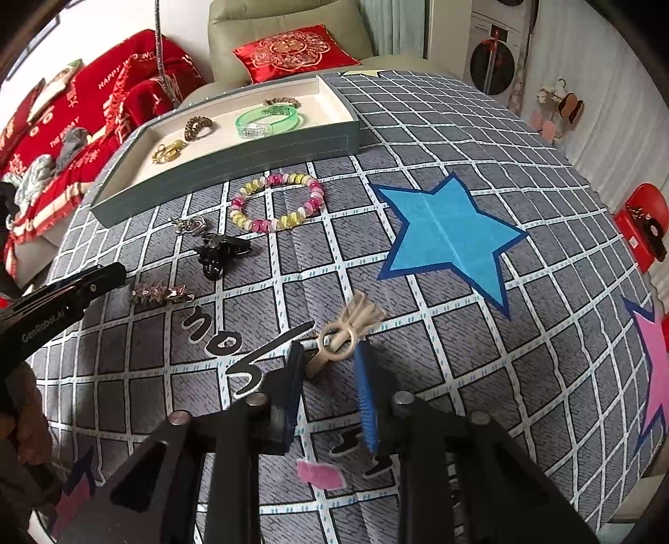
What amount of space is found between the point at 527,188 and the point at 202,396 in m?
0.322

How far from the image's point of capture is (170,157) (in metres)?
0.241

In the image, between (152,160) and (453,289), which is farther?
(152,160)

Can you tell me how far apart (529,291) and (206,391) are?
21.3 centimetres

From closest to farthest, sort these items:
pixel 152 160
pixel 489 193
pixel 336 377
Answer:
1. pixel 336 377
2. pixel 489 193
3. pixel 152 160

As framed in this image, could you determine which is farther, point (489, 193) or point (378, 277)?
point (489, 193)

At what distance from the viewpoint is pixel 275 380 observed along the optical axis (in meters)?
0.087

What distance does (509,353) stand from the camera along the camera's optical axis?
11.9 cm

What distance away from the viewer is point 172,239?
0.182 meters

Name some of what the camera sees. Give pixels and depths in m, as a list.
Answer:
- tassel (338,343): 0.130 m
- silver charm (190,224): 0.182 m
- star hair clip (161,293): 0.147 m

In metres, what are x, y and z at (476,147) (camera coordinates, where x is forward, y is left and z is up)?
(0.223, -0.167, 0.155)

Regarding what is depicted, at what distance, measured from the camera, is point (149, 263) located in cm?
17.1

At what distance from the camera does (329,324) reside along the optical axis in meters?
0.134

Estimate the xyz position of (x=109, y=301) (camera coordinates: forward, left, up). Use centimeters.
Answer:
(15.8, 18.3, -1.3)

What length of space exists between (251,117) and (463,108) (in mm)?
314

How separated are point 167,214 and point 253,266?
11.9 centimetres

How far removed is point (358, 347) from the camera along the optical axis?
115 mm

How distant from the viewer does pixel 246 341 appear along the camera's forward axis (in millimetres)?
136
